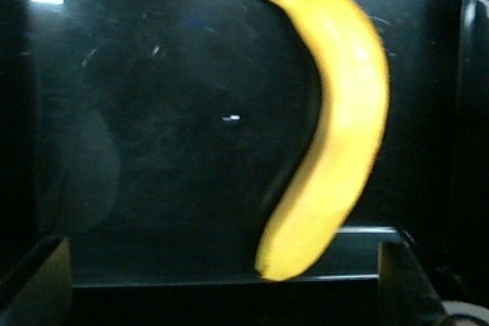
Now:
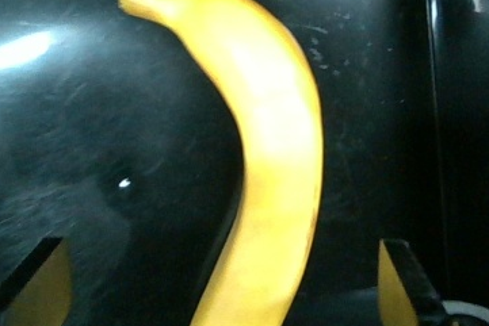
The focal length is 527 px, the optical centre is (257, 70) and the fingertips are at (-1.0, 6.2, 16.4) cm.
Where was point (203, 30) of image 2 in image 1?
[313, 13]
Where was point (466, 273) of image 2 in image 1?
[464, 216]
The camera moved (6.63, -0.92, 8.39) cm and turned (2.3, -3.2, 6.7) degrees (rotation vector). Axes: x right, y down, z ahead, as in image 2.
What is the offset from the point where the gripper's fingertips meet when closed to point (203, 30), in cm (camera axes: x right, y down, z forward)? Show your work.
Same point in image 1: (313, 13)
Lens distortion: small
Without the rotation = (313, 13) rotated by (-2.3, 3.2, -6.7) degrees = (337, 26)
Shift in x = 337 - 203 = 134 px
Pixels from centre = 337 - 257 = 80 px
Depth = (focal length * move right - pixels from centre * move ahead) / shift = (527 * 6.63 - 80 * 8.39) / 134 = (3494.01 - 671.2) / 134 = 2822.81 / 134 = 21.1 cm
Right of the camera = (x - centre x) * depth / focal length = (203 - 257) * 21.1 / 527 = -2.2 cm
Down from the camera = (y - centre y) * depth / focal length = (30 - 70) * 21.1 / 527 = -1.6 cm
From the fingertips = (right, down, depth) - fingertips = (-2.2, -1.6, 21.1) - (-1.0, 6.2, 16.4) = (-1.2, -7.8, 4.7) cm
Between the fingers? no
